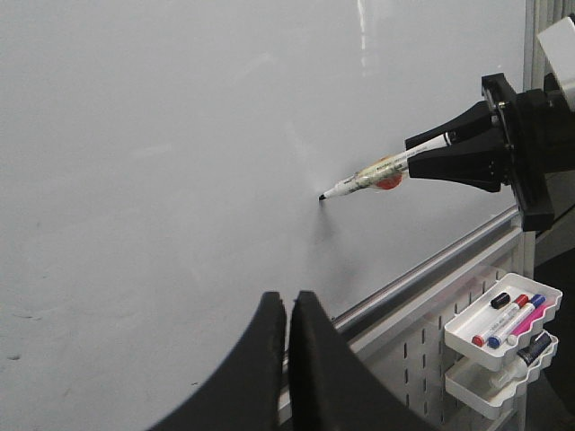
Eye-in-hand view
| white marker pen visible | Y |
